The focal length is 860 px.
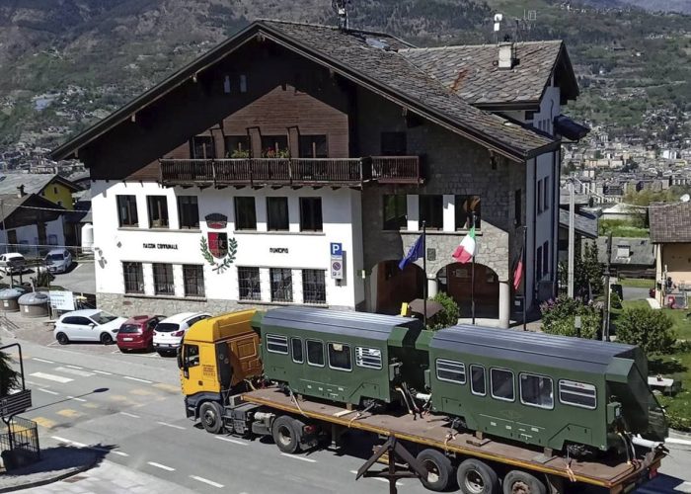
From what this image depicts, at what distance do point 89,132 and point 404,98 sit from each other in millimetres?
17034

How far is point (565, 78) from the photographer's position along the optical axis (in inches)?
1890

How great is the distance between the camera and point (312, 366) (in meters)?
25.7

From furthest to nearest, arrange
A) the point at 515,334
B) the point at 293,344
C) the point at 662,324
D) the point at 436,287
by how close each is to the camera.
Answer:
the point at 436,287 > the point at 662,324 > the point at 293,344 > the point at 515,334

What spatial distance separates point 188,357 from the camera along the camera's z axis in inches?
1121

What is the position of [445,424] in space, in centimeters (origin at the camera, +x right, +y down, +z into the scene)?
(270, 478, 2333)

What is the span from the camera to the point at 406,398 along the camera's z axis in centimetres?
2433

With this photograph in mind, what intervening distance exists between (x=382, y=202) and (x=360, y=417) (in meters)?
18.0

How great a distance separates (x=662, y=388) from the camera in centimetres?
3080

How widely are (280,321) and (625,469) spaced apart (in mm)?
11127

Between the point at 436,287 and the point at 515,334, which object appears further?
the point at 436,287

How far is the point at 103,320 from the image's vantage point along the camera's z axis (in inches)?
1711

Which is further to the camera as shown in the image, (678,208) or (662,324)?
(678,208)

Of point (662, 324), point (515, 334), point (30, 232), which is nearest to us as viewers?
point (515, 334)

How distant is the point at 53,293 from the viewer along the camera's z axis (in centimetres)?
4828

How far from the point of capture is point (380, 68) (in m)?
41.6

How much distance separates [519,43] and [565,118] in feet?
20.8

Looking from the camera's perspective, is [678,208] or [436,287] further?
[678,208]

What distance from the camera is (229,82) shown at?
41969mm

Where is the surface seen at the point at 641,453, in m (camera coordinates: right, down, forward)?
(7.01, 4.90, 20.50)

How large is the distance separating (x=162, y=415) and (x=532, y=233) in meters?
20.4

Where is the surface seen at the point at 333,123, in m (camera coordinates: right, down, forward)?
(-0.57, -5.77, 40.25)

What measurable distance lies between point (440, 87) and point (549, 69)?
207 inches
